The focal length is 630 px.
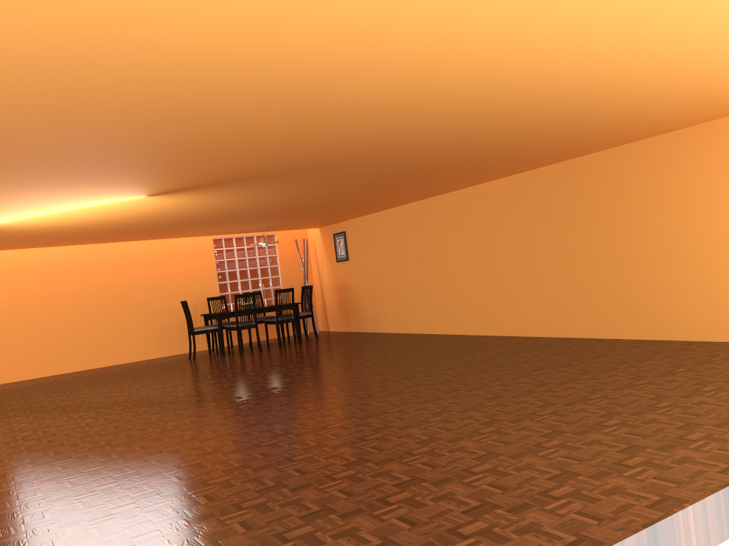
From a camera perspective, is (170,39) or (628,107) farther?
(628,107)

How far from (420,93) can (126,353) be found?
289 inches

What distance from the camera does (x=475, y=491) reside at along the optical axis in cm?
236

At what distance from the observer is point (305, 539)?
210cm

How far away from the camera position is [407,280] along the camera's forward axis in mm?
8441

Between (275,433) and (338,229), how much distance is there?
640cm

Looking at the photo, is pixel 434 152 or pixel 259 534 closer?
pixel 259 534

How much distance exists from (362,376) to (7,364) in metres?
5.56

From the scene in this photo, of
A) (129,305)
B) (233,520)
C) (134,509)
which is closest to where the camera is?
(233,520)

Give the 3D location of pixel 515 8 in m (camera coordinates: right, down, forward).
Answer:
(0.53, -0.92, 2.20)

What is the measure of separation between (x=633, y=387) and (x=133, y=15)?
3.29m

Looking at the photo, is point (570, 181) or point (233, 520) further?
point (570, 181)

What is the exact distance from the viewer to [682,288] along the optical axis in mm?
5184

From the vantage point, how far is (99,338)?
8933mm

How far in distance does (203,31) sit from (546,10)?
1198 mm

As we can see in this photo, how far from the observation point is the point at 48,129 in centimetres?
297

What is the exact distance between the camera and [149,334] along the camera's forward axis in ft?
30.5

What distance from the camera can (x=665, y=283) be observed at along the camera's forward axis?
530cm

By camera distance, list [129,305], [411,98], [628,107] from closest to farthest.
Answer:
[411,98]
[628,107]
[129,305]

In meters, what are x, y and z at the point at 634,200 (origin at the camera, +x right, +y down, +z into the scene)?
(2.34, -0.63, 5.47)

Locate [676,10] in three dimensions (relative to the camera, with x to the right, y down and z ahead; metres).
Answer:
(1.19, -1.00, 2.40)

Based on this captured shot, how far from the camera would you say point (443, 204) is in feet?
25.1

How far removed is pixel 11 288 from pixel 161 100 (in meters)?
6.89
